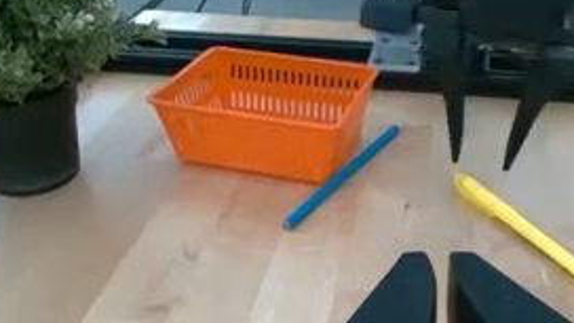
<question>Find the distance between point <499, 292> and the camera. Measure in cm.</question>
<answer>The camera is 8.5 cm from point <499, 292>.</answer>
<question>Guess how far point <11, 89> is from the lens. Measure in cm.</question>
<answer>Depth: 44.6 cm.</answer>
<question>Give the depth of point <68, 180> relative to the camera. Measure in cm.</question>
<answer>Its depth is about 54.4 cm.</answer>
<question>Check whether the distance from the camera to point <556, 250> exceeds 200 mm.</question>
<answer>yes</answer>
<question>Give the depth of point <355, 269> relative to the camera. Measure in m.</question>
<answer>Maybe 0.434 m.</answer>
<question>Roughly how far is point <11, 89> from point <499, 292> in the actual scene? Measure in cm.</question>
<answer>Around 41.4 cm.</answer>
